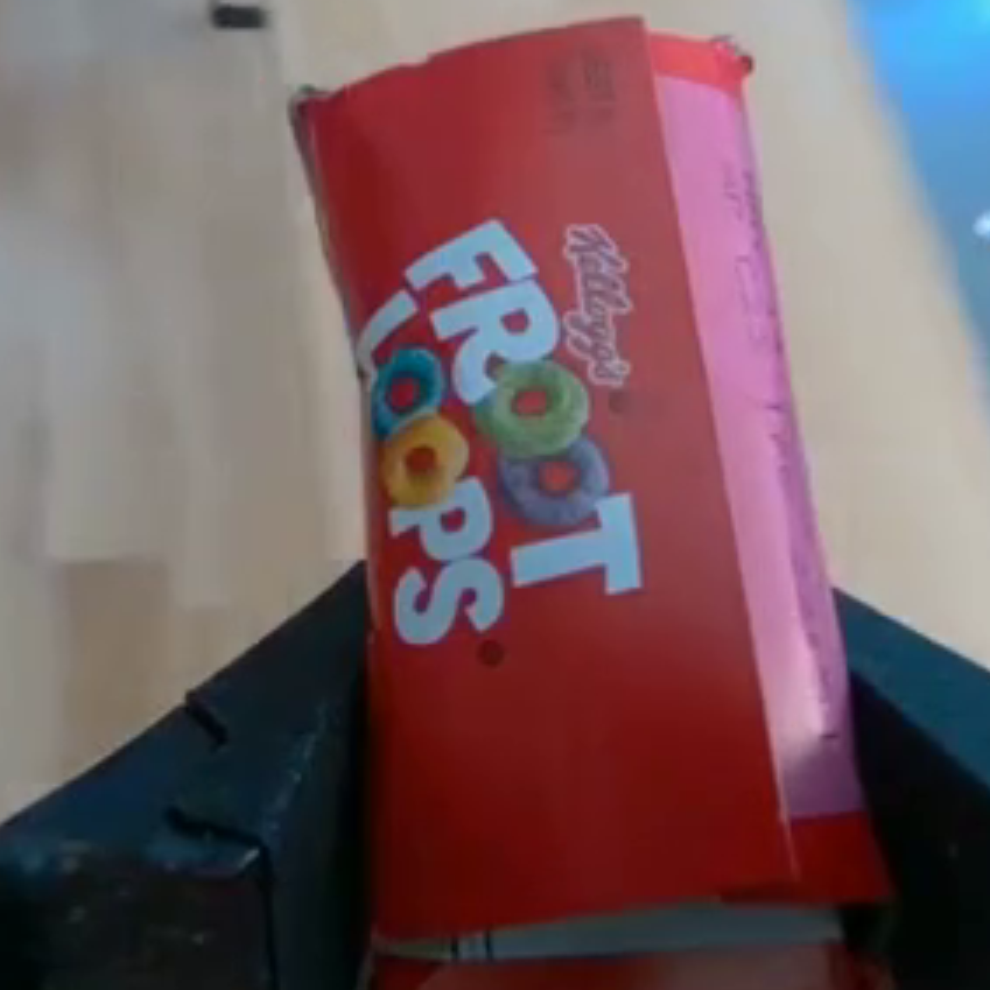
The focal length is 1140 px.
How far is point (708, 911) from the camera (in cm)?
6.9
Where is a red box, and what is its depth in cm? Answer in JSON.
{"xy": [613, 778], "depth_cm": 6.8}
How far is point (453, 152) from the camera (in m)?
0.09
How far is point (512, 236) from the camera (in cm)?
8.2
